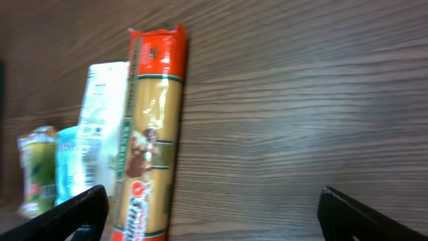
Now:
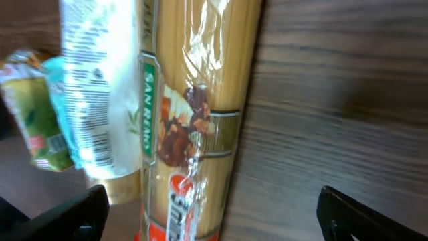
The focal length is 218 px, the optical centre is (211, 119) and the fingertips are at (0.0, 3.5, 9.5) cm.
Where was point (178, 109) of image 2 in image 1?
[140, 141]
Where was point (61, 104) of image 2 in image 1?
[64, 156]
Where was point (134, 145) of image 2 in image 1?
[110, 177]
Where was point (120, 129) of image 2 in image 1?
[104, 164]
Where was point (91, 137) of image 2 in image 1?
[85, 166]
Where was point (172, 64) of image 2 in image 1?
[139, 119]
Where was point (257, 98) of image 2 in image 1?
[183, 139]
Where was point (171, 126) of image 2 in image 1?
[135, 152]
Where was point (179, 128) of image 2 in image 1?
[139, 152]
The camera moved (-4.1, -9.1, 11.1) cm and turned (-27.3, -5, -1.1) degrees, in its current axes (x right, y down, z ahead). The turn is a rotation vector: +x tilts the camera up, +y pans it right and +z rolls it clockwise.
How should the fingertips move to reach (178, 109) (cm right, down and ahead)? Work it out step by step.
Match in image 1: (140, 141)
Lens distortion: small
Without the rotation = (140, 141) rotated by (27.3, 5, 1.1) degrees = (157, 32)
Shift in y = 32 - 109 = -77 px
Pixels from centre = 32 - 119 = -87 px
Depth = (focal length · move down - pixels from centre · move ahead) / shift = (218 · (-9.1) - (-87) · 11.1) / (-77) = (-1983.8 - (-965.7)) / (-77) = -1018.1 / (-77) = 13.2 cm
Right of the camera = (x - centre x) · depth / focal length = (178 - 211) · 13.2 / 218 = -2.0 cm
Down from the camera = (y - centre y) · depth / focal length = (109 - 119) · 13.2 / 218 = -0.6 cm
Offset = (right, down, depth) - fingertips = (-2.0, -0.6, 13.2) - (0.0, 3.5, 9.5) = (-2.0, -4.1, 3.7) cm
Between the fingers? no
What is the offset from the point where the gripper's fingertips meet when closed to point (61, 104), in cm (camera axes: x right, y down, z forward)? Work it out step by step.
Match in image 1: (64, 156)
Lens distortion: small
Without the rotation = (64, 156) rotated by (27.3, 5, 1.1) degrees = (86, 48)
Shift in y = 48 - 104 = -56 px
Pixels from centre = 48 - 119 = -71 px
Depth = (focal length · move down - pixels from centre · move ahead) / shift = (218 · (-9.1) - (-71) · 11.1) / (-56) = (-1983.8 - (-788.1)) / (-56) = -1195.7 / (-56) = 21.4 cm
Right of the camera ≈ -14.9 cm
Down from the camera ≈ -1.5 cm
Offset = (right, down, depth) - fingertips = (-14.9, -1.5, 21.4) - (0.0, 3.5, 9.5) = (-14.9, -5.0, 11.9) cm
Between the fingers? no
